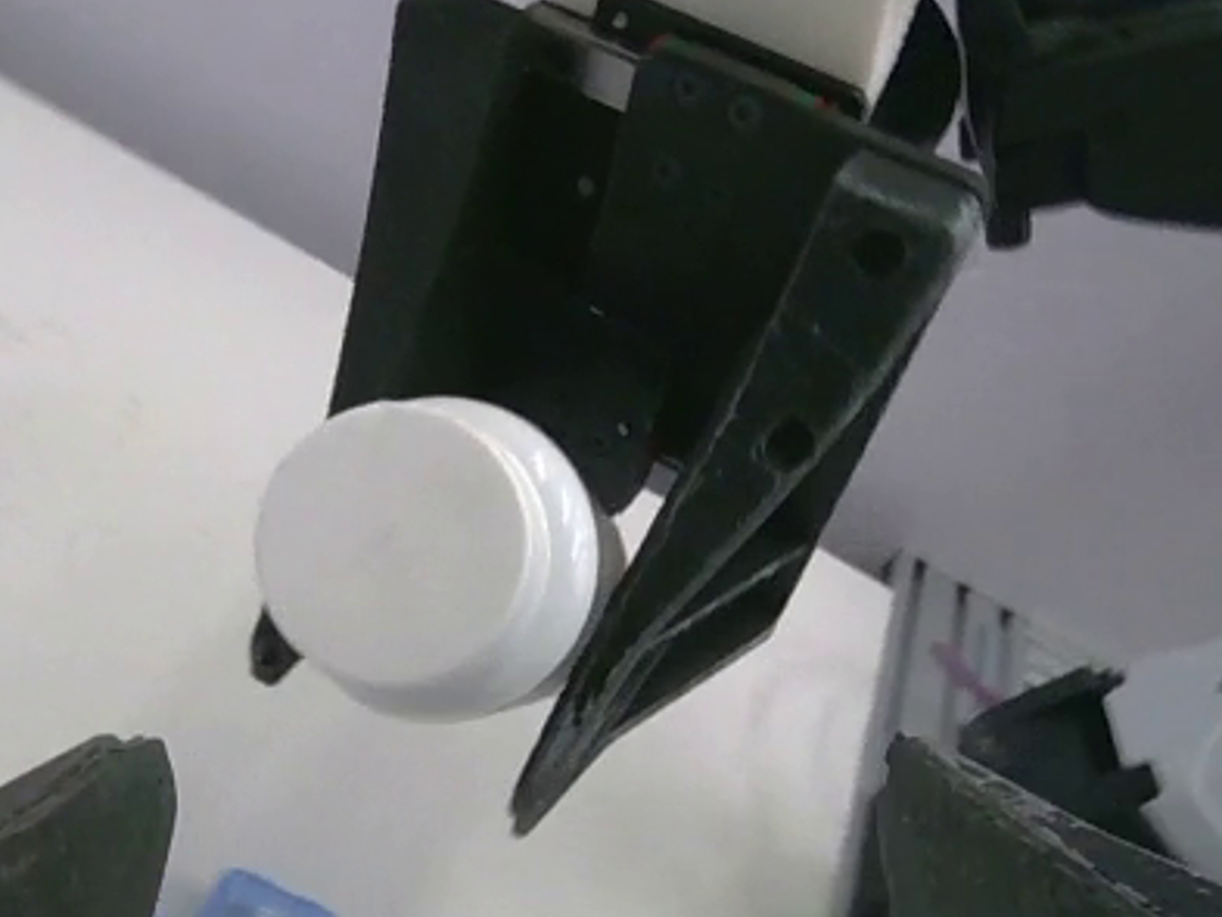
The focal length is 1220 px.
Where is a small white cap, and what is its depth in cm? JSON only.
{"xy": [430, 542], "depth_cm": 16.4}
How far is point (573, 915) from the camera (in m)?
0.455
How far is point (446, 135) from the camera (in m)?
0.203
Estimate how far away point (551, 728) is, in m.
0.209
